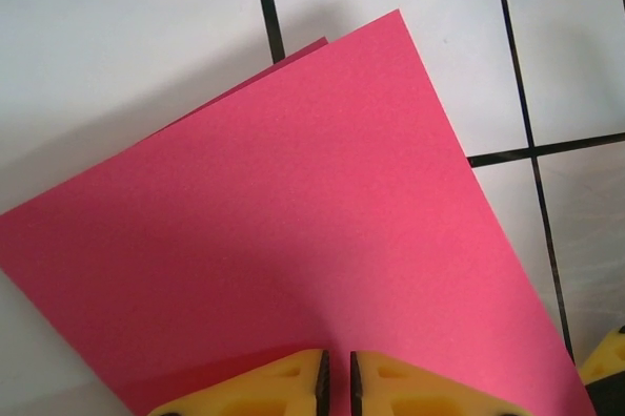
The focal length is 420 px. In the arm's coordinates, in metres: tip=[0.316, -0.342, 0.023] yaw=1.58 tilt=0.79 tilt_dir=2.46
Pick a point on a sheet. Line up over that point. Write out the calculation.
Sheet: at (284, 204)
Spot straight below the gripper: (336, 367)
Gap right in the picture: about -0.015 m
Gap up in the picture: about 0.036 m
Picture right, in the arm's axes = (cos(yaw), sin(yaw)) = (cos(1.58), sin(1.58)) = (-0.009, 1.000)
Picture up, in the arm's axes = (-sin(yaw), cos(yaw)) = (-1.000, -0.009)
Move = gap right * picture right + gap up * picture up = -0.015 * (-0.009, 1.000) + 0.036 * (-1.000, -0.009) = (-0.036, -0.015) m
Target = tip + move = (0.316, -0.342) + (-0.036, -0.015) = (0.280, -0.357) m
Length of the move = sqrt((-0.036)^2 + (-0.015)^2) = 0.039 m
Already lined up (within 0.02 m)? 0.039 >= 0.02, so no
